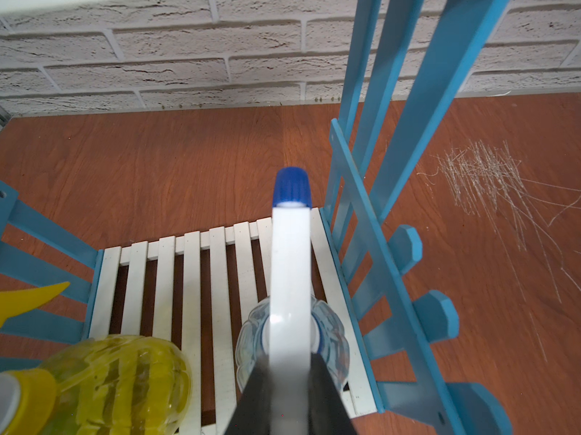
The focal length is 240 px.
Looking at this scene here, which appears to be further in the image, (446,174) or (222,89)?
(222,89)

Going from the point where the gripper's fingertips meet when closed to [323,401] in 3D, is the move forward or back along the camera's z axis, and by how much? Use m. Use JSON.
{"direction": "back", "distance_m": 0.027}

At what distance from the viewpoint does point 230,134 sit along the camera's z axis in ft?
1.411

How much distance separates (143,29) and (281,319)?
1.614 ft

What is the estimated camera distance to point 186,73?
0.445m

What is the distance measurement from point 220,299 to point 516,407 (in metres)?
0.315

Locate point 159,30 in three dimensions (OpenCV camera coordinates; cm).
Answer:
(-20.5, -27.5, 39.3)

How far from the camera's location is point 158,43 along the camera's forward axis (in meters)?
0.407

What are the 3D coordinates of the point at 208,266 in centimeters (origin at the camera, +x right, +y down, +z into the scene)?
(-10.2, 5.8, 30.2)

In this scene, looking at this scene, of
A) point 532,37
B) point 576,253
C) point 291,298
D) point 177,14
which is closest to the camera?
point 291,298

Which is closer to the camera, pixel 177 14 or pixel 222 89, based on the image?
pixel 177 14

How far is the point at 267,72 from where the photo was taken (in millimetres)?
452

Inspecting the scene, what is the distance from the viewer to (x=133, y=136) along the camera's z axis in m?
0.432

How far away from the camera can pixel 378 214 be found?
16.7 cm

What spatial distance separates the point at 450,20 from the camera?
0.084 m

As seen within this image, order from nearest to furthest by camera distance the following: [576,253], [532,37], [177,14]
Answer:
[576,253] < [177,14] < [532,37]

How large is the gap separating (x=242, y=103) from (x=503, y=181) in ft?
1.521

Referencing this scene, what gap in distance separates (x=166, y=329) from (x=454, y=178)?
1.420 ft

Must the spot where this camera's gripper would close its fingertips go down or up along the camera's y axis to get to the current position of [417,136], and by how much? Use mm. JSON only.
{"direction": "up", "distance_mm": 88}

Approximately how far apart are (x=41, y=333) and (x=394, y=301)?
29.4cm

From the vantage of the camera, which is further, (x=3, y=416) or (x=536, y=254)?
(x=536, y=254)

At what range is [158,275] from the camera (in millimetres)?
286

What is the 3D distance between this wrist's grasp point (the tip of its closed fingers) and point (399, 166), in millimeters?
105

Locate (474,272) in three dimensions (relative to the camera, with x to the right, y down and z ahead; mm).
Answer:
(228, 64, 300)

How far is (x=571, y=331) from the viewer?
0.264m

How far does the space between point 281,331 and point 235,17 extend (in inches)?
17.77

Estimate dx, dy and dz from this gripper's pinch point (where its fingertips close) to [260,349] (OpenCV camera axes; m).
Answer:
(-0.012, -0.004, 0.002)
